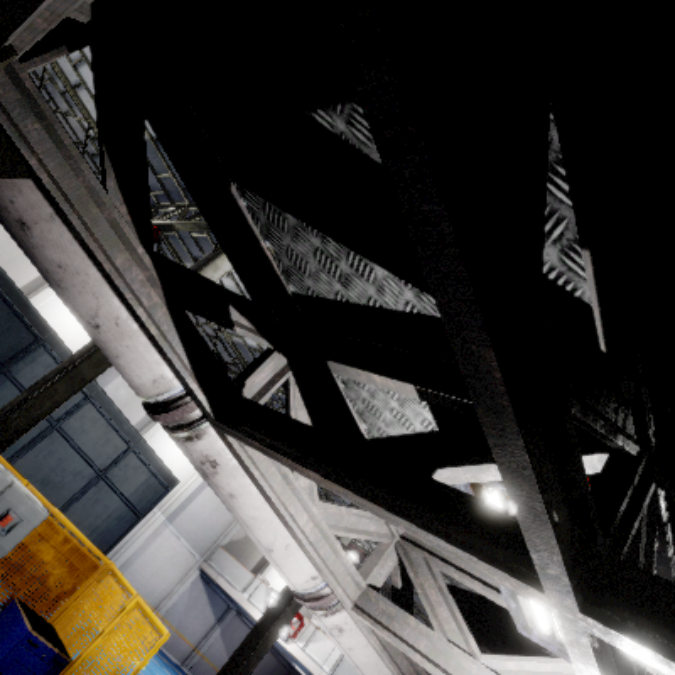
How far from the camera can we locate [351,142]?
2.06m

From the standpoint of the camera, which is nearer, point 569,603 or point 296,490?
point 569,603

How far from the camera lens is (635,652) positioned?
4.96 feet

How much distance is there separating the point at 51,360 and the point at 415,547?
12370 millimetres

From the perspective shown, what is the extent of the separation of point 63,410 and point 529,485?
15016 mm

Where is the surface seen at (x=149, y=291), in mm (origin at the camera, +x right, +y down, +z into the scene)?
(-933, -242, 2671)

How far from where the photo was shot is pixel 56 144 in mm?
2266

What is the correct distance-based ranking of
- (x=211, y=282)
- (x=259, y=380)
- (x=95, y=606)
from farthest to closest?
(x=95, y=606)
(x=259, y=380)
(x=211, y=282)

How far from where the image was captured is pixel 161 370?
9.64 feet

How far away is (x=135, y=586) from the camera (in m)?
27.3

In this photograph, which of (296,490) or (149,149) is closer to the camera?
(296,490)

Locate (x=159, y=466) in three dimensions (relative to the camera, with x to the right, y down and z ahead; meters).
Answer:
(-5.25, 3.72, 16.28)

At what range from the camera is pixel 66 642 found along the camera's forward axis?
7910 millimetres

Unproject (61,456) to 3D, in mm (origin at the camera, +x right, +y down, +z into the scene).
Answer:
(-7187, 3021, 14379)

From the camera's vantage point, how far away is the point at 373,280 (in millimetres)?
2592

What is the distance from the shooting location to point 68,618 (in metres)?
8.24

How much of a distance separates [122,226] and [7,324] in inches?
493

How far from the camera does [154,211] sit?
616 inches

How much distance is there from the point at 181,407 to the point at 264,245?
1.02 meters

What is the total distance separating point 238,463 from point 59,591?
6.68 metres

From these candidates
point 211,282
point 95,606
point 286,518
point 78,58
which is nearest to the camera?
point 211,282

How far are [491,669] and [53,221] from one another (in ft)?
11.6

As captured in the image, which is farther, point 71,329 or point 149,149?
point 71,329
